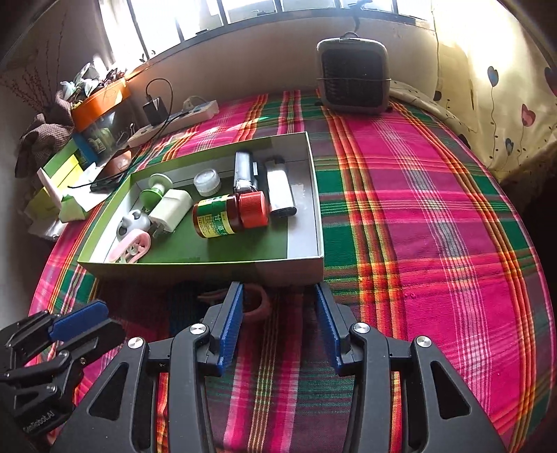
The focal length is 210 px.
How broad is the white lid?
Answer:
I'd estimate 27 millimeters.
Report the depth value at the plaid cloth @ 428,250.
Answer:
The plaid cloth @ 428,250 sits about 133 millimeters away.
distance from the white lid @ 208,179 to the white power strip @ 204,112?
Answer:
I'd say 284 millimeters.
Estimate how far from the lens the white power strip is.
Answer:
I'd say 384 millimeters.
